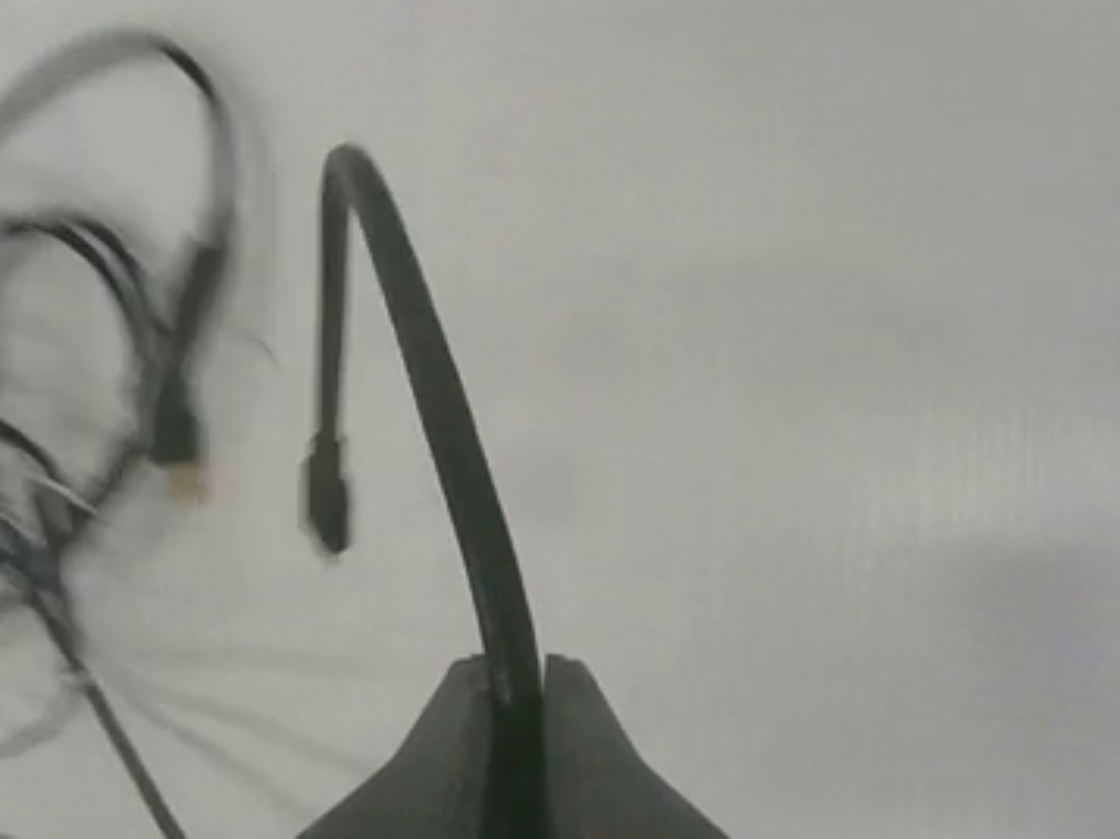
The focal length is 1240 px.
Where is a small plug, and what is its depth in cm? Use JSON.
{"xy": [323, 474], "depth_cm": 45.6}
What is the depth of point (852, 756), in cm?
37.1
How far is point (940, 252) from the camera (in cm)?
36.3
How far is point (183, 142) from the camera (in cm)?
49.0
